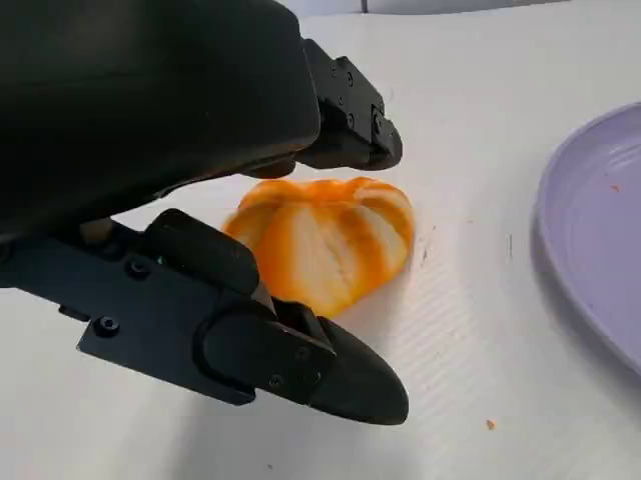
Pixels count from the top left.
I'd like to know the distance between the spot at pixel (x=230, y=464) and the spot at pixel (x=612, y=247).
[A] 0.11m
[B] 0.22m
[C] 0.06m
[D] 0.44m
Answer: B
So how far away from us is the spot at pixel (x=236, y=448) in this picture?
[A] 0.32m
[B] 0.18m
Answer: B
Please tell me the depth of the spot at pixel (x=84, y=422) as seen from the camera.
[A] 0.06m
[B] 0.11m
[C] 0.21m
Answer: C
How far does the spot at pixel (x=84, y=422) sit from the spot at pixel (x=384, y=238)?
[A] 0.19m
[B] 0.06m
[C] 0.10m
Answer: A
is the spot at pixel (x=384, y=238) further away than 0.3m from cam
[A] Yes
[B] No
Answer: B
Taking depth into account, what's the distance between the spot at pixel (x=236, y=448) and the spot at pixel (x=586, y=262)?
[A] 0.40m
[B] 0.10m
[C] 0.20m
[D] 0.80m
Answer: C
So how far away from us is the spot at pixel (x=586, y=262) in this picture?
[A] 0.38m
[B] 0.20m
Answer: B
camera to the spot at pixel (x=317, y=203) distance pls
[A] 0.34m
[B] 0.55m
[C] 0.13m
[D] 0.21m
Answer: D
